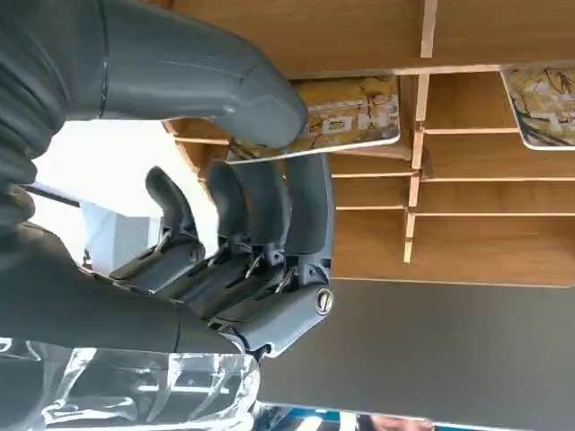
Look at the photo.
(1) what is distance of pixel (58, 172) to the camera
Solution: about 0.527 meters
(2) Say whether pixel (546, 379) is located less than 0.4 meters from the camera that shot this.
Solution: yes
(3) What depth would a depth sensor at the camera report for the patterned card at (351, 116)?
Solution: about 0.122 meters
(4) In this picture, how far from the camera is pixel (567, 90)?
Solution: about 0.117 meters
(5) Pixel (438, 354): more than 0.13 meters from the lens or not?
Solution: yes
(6) Tell me which of pixel (514, 192) and pixel (547, 136) sits nearer to the lens.
Solution: pixel (547, 136)
